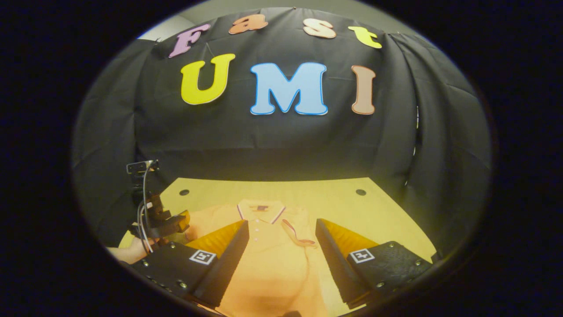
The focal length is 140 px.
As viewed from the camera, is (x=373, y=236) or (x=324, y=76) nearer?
(x=373, y=236)

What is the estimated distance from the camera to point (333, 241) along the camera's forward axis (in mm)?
94

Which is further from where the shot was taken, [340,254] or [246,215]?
[246,215]

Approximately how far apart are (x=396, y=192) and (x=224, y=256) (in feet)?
3.260

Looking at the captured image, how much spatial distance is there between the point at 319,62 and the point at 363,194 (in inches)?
28.56

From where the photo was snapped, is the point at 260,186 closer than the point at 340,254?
No

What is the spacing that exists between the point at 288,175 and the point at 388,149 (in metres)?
0.586

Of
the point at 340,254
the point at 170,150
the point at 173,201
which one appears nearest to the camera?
the point at 340,254

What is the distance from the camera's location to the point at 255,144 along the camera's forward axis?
0.648 metres

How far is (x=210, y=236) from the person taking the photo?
0.099 meters

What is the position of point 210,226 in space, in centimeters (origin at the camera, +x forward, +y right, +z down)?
(38.2, -24.0, 24.7)

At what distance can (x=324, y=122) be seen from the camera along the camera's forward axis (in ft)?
1.987

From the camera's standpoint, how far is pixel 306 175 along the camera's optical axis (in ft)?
2.329

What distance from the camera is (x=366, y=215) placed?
0.433m

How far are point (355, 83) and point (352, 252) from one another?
72.8cm

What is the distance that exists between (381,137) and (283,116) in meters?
0.536

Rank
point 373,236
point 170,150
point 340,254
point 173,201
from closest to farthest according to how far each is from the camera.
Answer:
point 340,254
point 373,236
point 173,201
point 170,150

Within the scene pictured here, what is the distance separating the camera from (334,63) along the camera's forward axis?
467 mm

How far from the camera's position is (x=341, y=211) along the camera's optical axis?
476 mm

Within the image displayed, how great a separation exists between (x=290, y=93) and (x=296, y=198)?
52.0 centimetres

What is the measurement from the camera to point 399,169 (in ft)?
2.050

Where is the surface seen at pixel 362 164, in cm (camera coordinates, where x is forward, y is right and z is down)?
(68.6, 44.6, 1.1)

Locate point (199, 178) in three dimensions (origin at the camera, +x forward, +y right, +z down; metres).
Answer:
(0.712, -0.480, 0.105)
